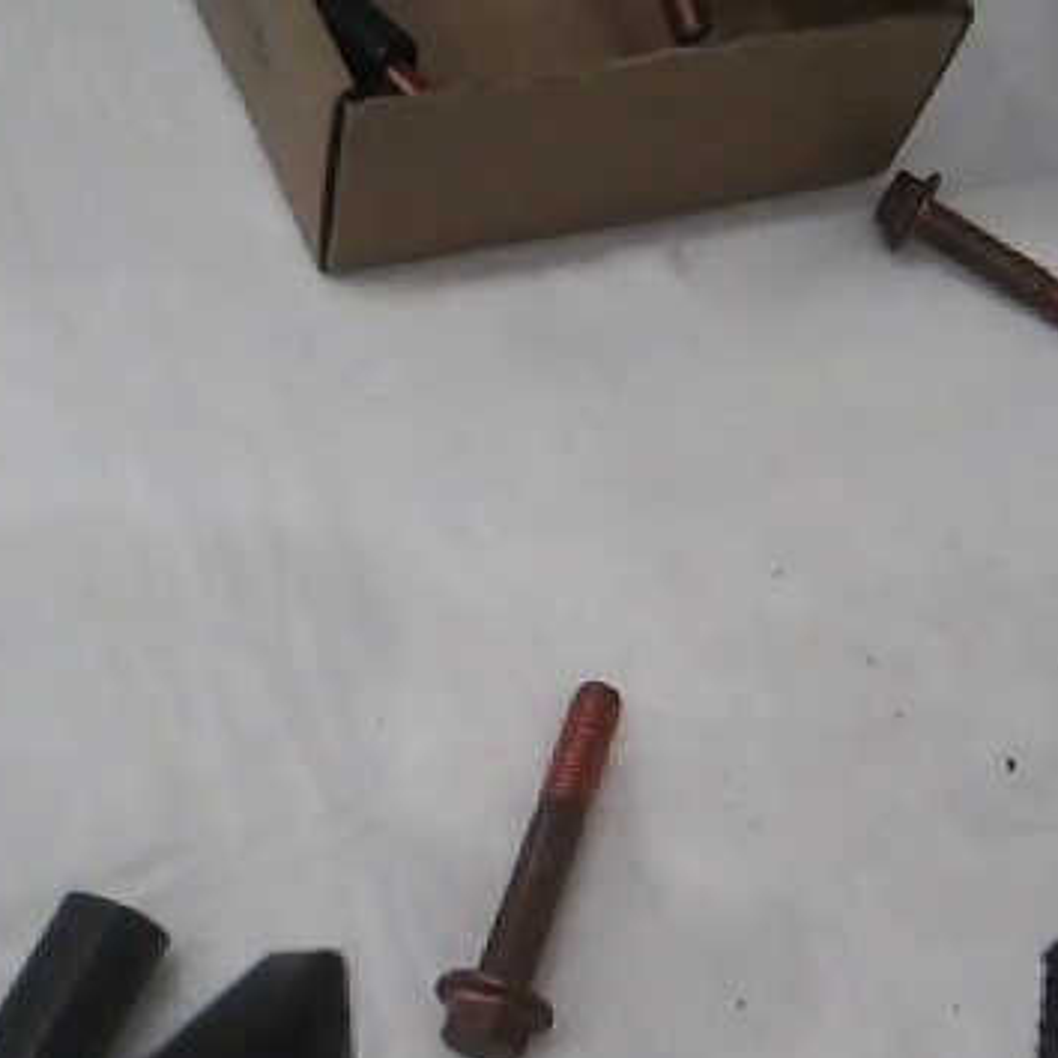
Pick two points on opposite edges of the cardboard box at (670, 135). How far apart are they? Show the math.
Physical size ≈ 15.2 cm
Endpoints: (261, 135), (904, 135)
Size in pixels = 904 - 261 = 643 px
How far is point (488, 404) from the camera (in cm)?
31.3
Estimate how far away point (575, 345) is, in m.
0.326
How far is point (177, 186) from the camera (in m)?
0.315
